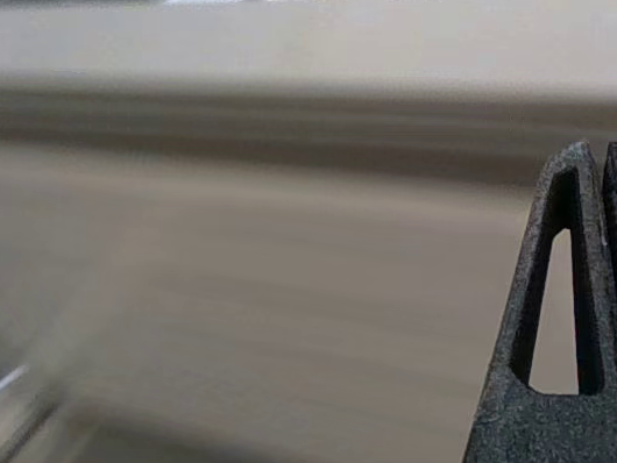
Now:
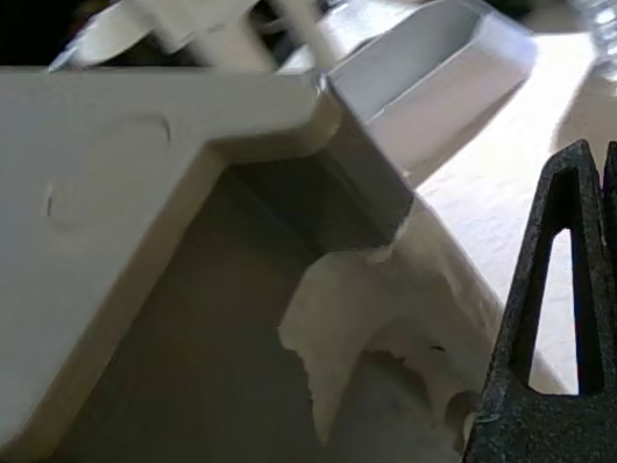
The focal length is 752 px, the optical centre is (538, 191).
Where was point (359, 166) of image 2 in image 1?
moved
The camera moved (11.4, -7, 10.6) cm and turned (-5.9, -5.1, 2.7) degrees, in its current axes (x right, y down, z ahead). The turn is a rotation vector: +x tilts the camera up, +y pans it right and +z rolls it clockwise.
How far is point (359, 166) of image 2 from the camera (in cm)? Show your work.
In image 1: it moved, so can't triangulate
Depth ≈ 10.3 cm
